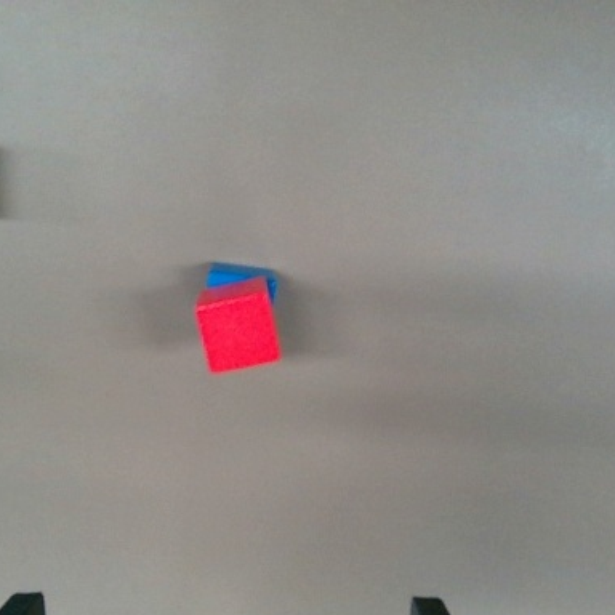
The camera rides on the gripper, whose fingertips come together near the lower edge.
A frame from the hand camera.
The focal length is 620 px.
Prompt: Which way should I jog the tool to line it up with the red block, left or right?
Response: left

Prompt: How deep is the red block relative to the fingertips, in the gripper's pointing direction?
Response: approximately 25.7 centimetres

